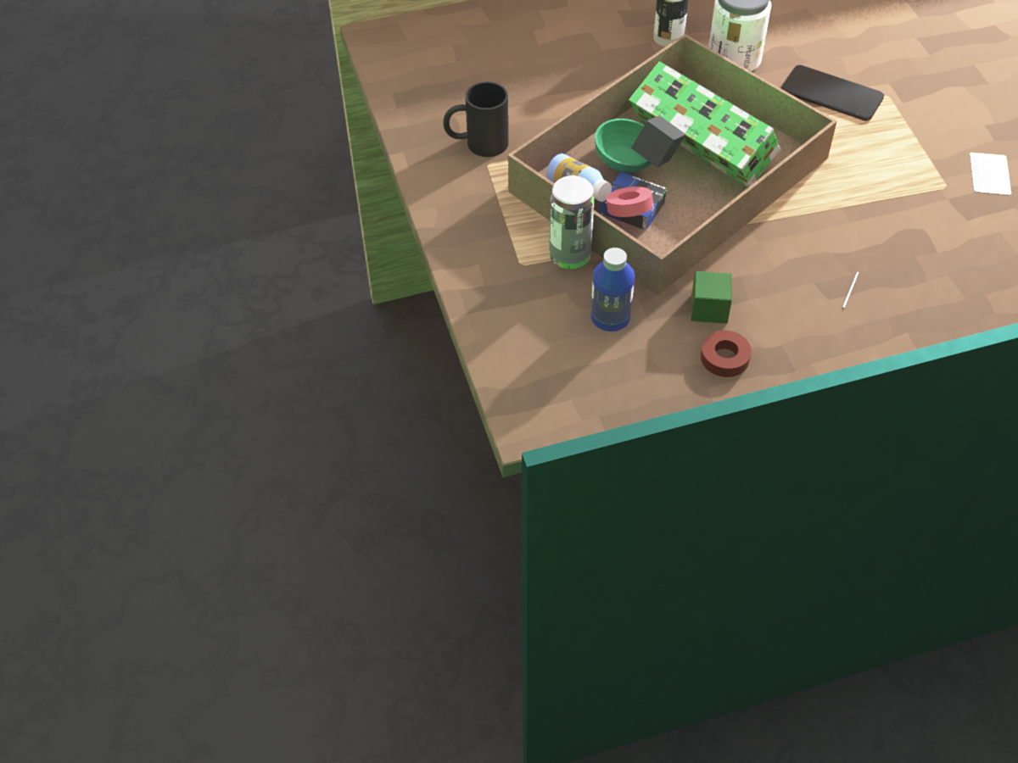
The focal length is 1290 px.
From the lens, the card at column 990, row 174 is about 1.97 metres away.
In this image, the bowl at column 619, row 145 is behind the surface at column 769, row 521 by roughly 0.28 metres.
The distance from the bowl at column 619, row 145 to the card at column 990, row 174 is 0.57 metres.
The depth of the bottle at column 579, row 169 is 1.90 metres.
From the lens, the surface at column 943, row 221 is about 1.91 metres away.
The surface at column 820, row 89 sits 2.09 metres from the camera.
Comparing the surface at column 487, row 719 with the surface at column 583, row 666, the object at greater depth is the surface at column 487, row 719.
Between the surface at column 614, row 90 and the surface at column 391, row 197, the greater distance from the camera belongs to the surface at column 391, row 197.
